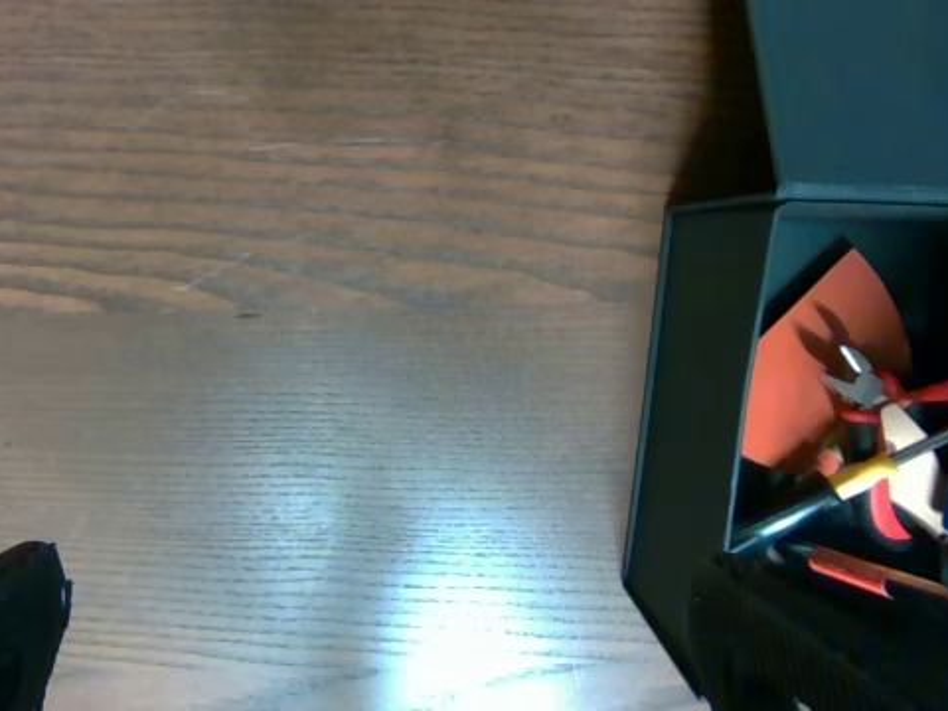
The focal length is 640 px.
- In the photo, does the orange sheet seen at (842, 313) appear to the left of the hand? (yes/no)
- no
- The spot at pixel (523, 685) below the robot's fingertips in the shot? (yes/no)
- Yes.
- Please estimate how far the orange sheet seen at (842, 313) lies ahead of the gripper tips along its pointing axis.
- About 18.1 centimetres along the axis.
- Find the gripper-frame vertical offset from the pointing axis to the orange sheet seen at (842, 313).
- You'd move 3.1 centimetres down.
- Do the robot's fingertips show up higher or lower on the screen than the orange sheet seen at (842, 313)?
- The robot's fingertips are lower in the picture.
